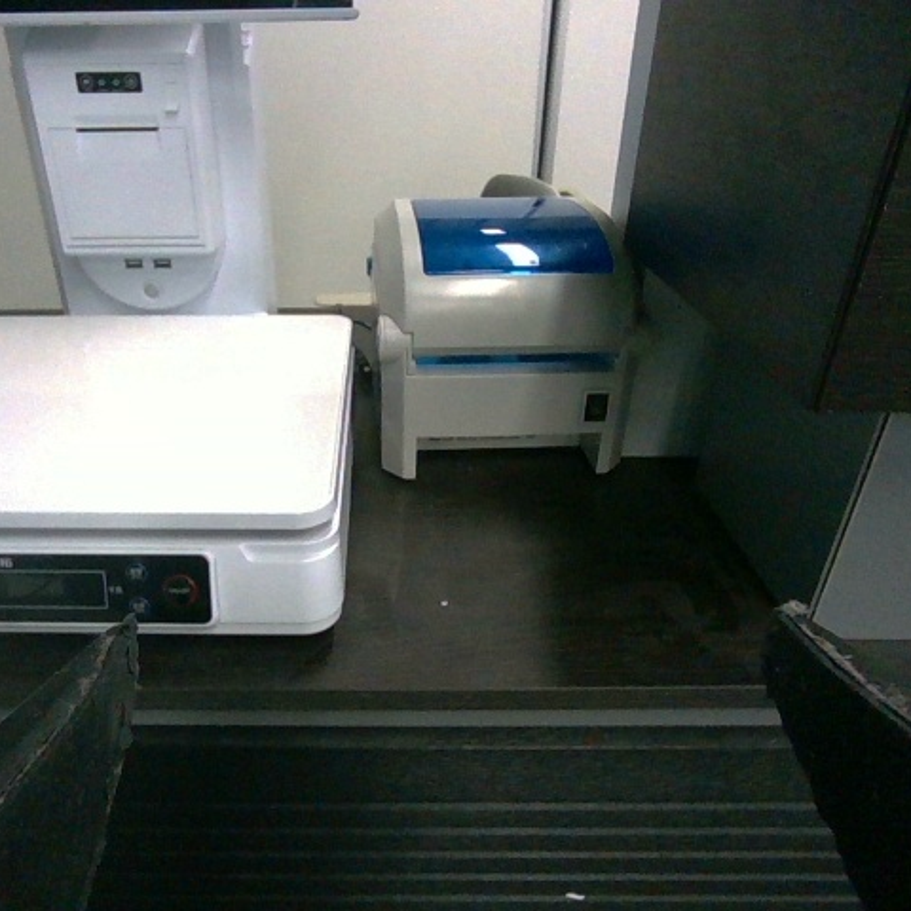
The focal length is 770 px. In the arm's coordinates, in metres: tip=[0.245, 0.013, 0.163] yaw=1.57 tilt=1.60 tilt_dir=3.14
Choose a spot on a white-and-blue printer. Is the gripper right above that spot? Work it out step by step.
White-and-blue printer: at (501, 293)
Where the gripper would land: below the picture
Gap right in the picture ≈ 0.071 m
Gap up in the picture ≈ 0.407 m
Picture right, in the arm's axes = (cos(yaw), sin(yaw)) = (cos(1.57), sin(1.57)) = (0.001, 1.000)
Picture up, in the arm's axes = (-sin(yaw), cos(yaw)) = (-1.000, 0.001)
Move = gap right · picture right + gap up · picture up = 0.071 · (0.001, 1.000) + 0.407 · (-1.000, 0.001) = (-0.407, 0.071) m
Goal = tip + move = (0.245, 0.013) + (-0.407, 0.071) = (-0.162, 0.084) m
Length of the move = √((-0.407)² + 0.071²) = 0.413 m
Lined up (within 0.02 m)? 0.413 ≥ 0.02, so no
